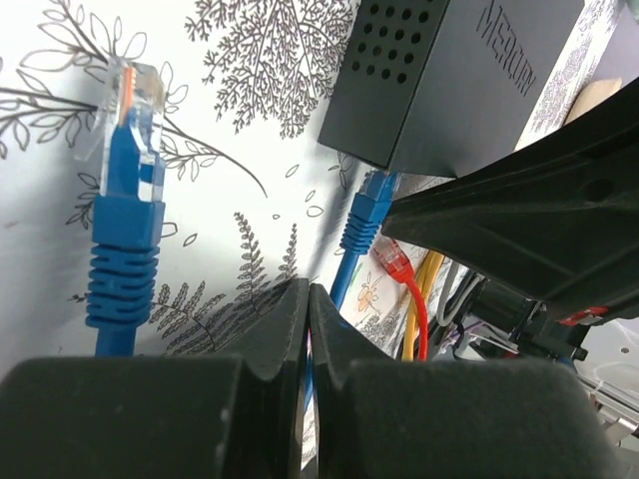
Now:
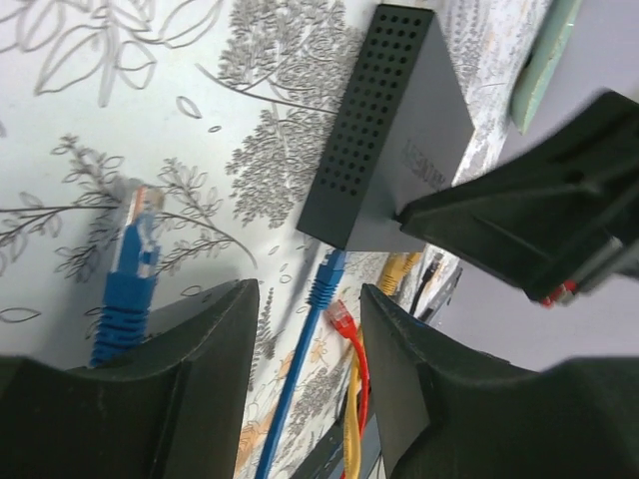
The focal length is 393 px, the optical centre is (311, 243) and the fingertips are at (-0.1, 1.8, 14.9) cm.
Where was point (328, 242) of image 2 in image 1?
[365, 159]
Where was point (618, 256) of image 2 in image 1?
out of view
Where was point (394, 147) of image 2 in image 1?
[469, 4]
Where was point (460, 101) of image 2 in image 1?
out of view
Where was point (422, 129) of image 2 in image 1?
out of view
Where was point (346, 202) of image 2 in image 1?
[392, 94]
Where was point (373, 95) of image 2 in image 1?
out of view
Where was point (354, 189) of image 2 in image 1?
[404, 72]
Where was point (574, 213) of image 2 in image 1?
out of view
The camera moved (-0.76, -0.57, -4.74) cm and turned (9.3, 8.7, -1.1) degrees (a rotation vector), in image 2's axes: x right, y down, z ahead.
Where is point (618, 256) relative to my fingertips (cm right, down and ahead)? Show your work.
In image 1: out of view, so can't triangulate
Estimated depth ≈ 18.8 cm
Right of the camera ≈ 14.9 cm
Down from the camera ≈ 0.7 cm
Offset = (right, down, depth) − fingertips = (14.9, 0.7, 18.8) − (-0.1, 1.8, 14.9) = (15.0, -1.1, 3.9) cm
Between the fingers? no
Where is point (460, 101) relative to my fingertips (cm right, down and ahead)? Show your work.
In image 1: out of view, so can't triangulate
Estimated depth ≈ 21.9 cm
Right of the camera = (x − centre x) × depth / focal length = (460 − 311) × 21.9 / 393 = 8.3 cm
Down from the camera = (y − centre y) × depth / focal length = (101 − 243) × 21.9 / 393 = -7.9 cm
Offset = (right, down, depth) − fingertips = (8.3, -7.9, 21.9) − (-0.1, 1.8, 14.9) = (8.4, -9.7, 7.0) cm
Between the fingers? no
